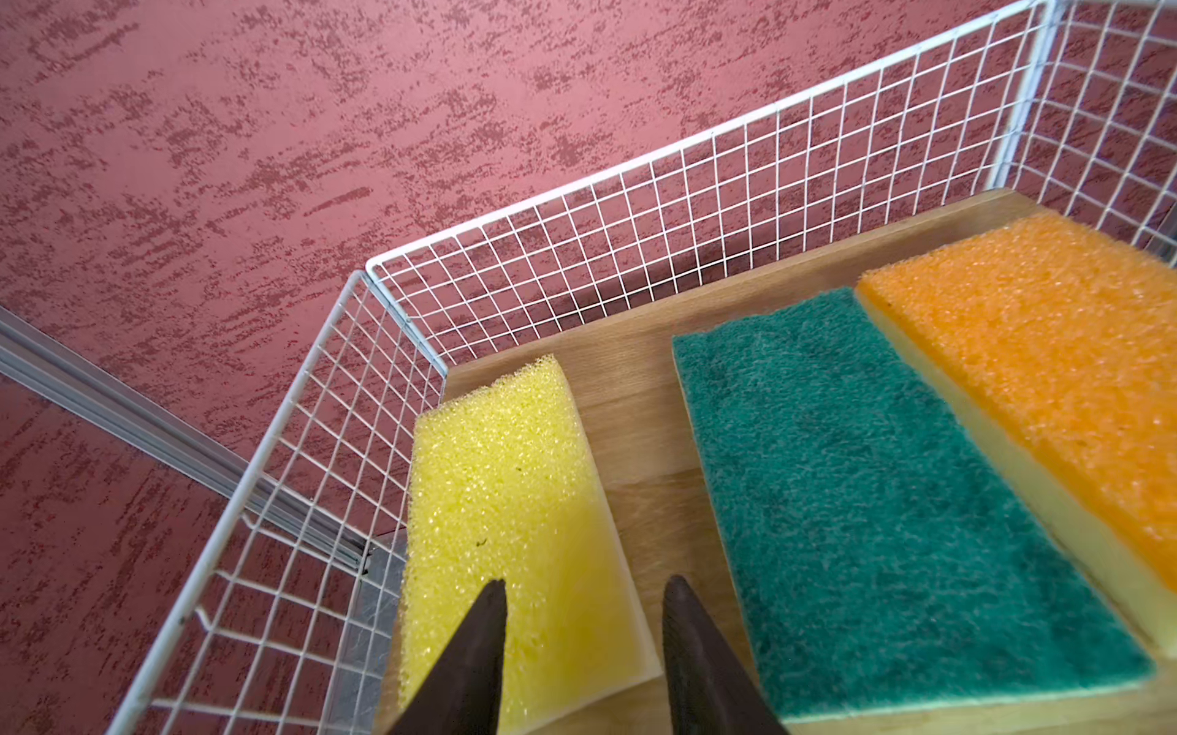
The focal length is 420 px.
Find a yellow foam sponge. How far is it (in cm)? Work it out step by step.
Position in the image: (509, 516)
Edges: (402, 588), (612, 519)
Apparent size = √((612 - 402)² + (588 - 519)²) = 221 px
Real size ≈ 6.9 cm
Depth = focal length × real size / apparent size = 420 × 6.9 / 221 = 13.1 cm
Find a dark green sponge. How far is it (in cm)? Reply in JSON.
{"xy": [913, 598], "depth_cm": 9.3}
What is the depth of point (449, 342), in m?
0.47
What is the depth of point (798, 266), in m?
0.20
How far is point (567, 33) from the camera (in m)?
0.29
